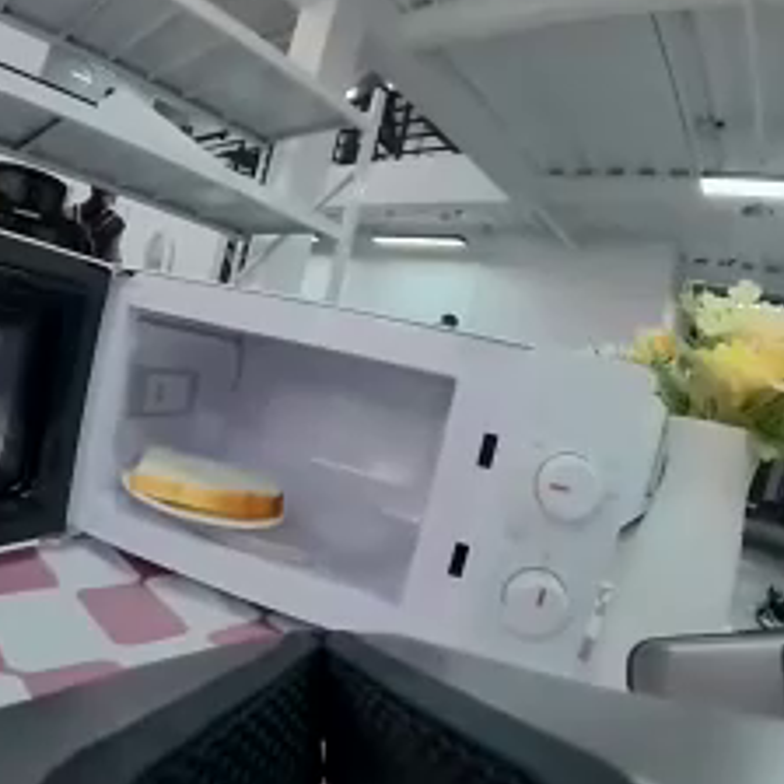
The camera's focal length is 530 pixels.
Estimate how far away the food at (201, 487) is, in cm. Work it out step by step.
Physical span: about 12.9 cm
Endpoints: (133, 469), (282, 509)
Span in the image = sqrt((282 - 133)^2 + (509 - 469)^2) = 154 px
Depth = focal length * physical span / span in the image = 530 * 12.9 / 154 = 44.4 cm
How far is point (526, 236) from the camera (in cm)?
461.8
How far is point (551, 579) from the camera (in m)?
0.30
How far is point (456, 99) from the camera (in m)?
2.97
